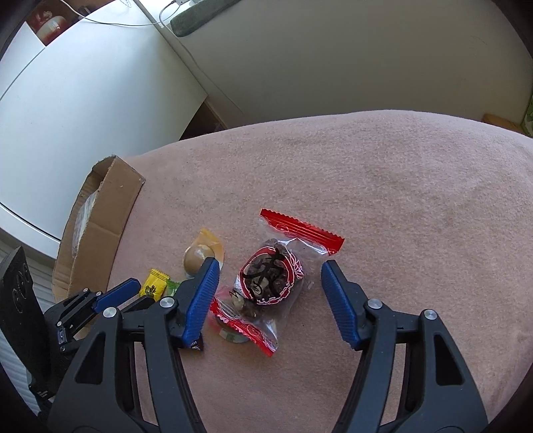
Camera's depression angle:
56 degrees
